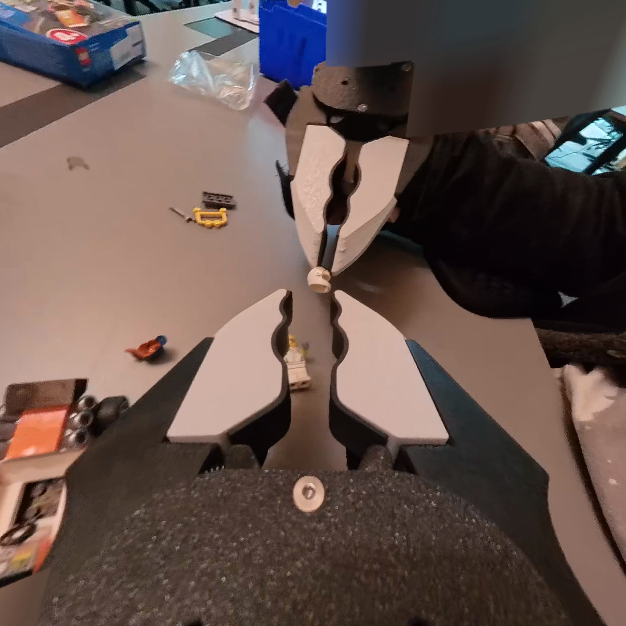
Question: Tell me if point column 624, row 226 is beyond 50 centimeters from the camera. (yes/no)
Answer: no

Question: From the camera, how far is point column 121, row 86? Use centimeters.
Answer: Around 35.8 centimeters.

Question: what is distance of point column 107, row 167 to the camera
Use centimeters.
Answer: 26.3 centimeters, roughly.

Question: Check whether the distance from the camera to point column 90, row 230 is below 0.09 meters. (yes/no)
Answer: no

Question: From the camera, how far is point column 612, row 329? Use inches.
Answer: Close to 9.2 inches.

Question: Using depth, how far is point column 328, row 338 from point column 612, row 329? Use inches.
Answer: Straight line: 10.0 inches.

